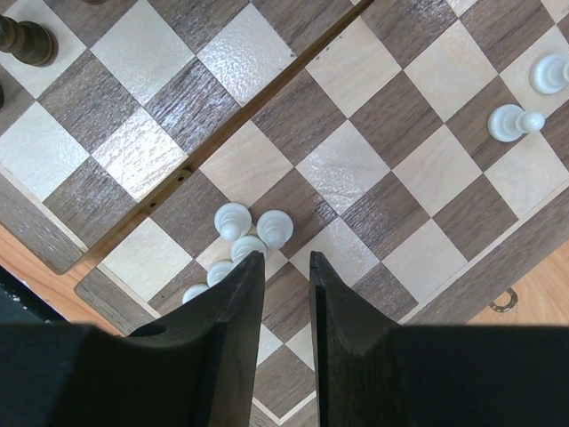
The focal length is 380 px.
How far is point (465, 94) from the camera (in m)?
0.16
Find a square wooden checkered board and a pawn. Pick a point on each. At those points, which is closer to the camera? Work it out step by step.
Square wooden checkered board: at (434, 208), depth ≈ 17.4 cm
Pawn: at (20, 39), depth ≈ 13.3 cm
Comparison: 13.3 < 17.4
Closer to the camera: pawn
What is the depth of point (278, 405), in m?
0.19
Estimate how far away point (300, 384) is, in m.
0.19
